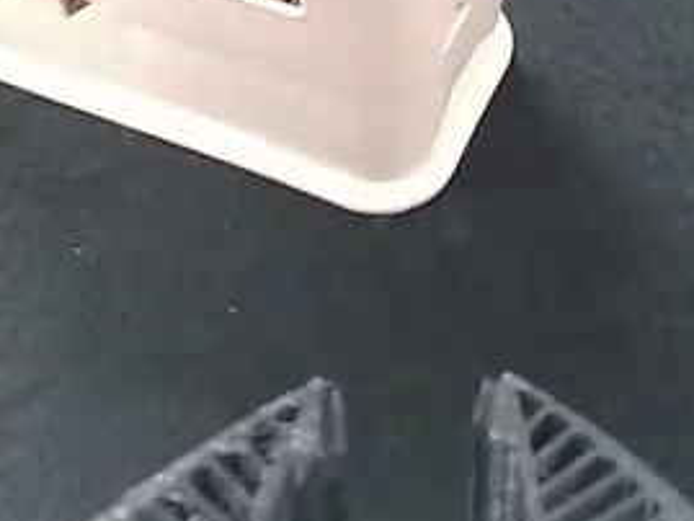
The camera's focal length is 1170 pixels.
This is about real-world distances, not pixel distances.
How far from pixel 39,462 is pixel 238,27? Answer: 3.7 inches.
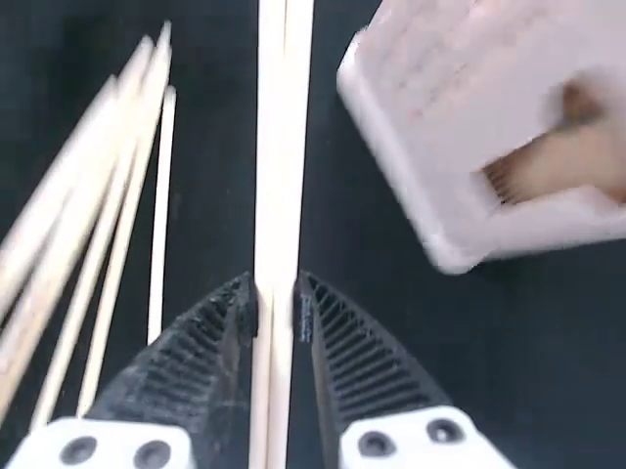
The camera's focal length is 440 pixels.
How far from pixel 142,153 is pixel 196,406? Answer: 6.7 inches.
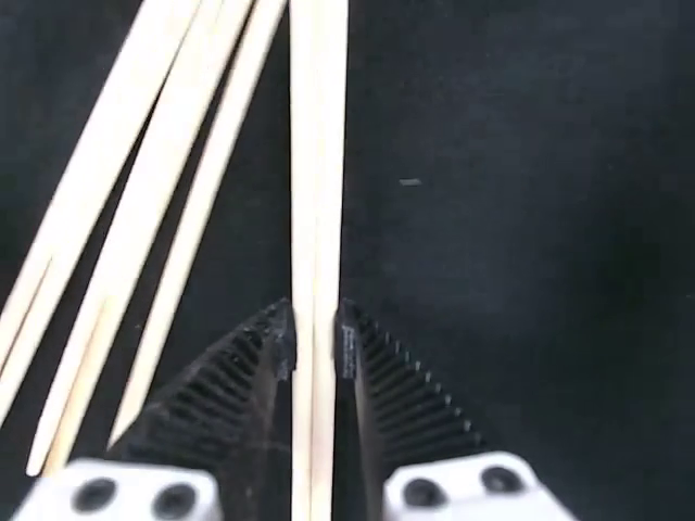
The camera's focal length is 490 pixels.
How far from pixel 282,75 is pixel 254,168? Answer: 1.0 inches.
